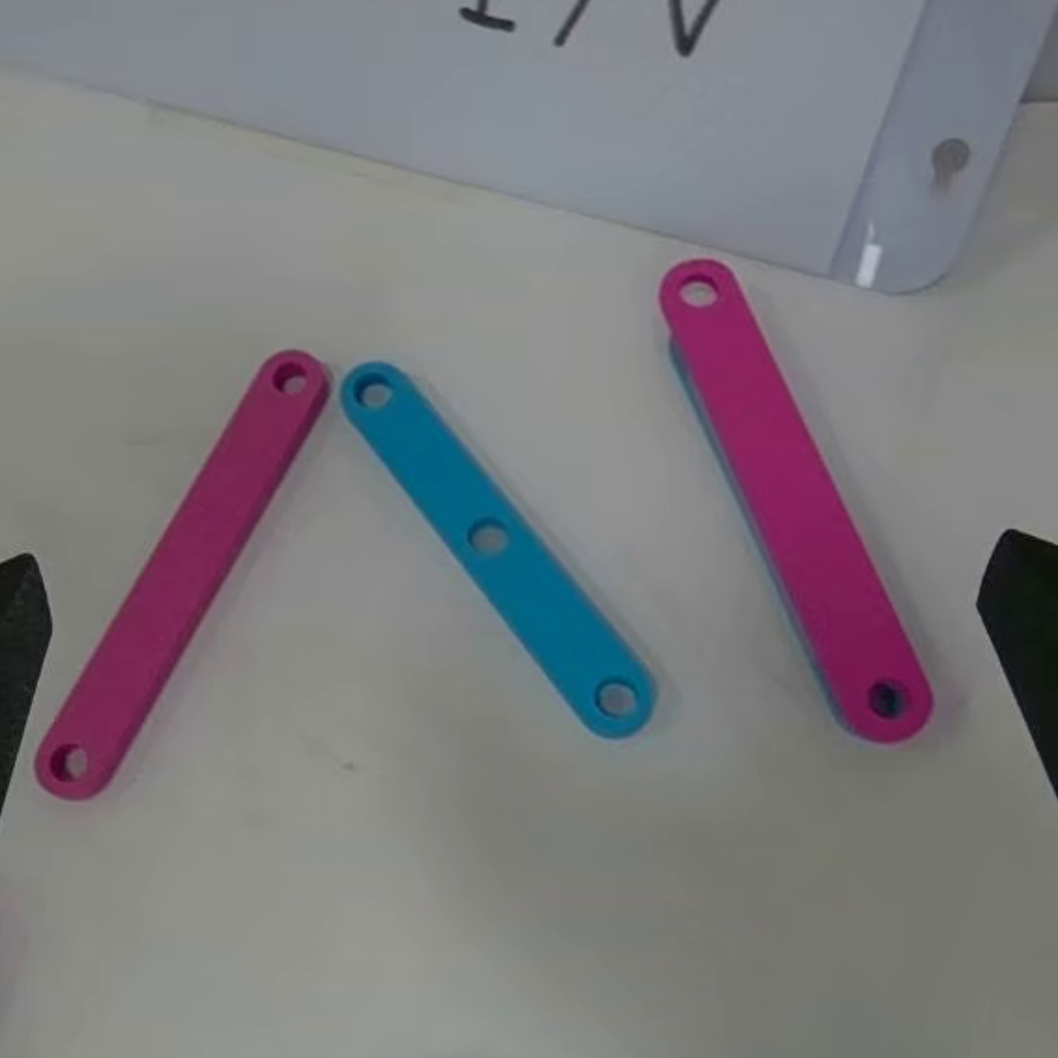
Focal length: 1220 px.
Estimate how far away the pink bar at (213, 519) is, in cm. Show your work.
True size: about 12.8 cm
Edges: (57, 794), (307, 355)
Size in pixels = sqrt((307 - 57)^2 + (794 - 355)^2) = 505 px
Distance = focal length * true size / size in pixels = 1220 * 12.8 / 505 = 30.9 cm
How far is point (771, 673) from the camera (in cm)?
28.3
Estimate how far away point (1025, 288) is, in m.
0.307
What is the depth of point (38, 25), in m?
0.358
